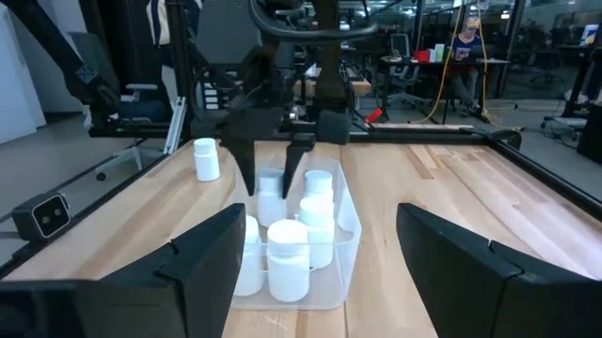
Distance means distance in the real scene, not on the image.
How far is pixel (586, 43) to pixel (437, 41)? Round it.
Around 162 centimetres
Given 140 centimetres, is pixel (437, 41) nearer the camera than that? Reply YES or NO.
NO
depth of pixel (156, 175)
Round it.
Around 57 centimetres
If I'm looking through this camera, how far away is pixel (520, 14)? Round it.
Around 326 centimetres
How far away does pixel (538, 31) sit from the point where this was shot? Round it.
Around 342 centimetres
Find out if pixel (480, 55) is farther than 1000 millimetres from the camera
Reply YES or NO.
YES
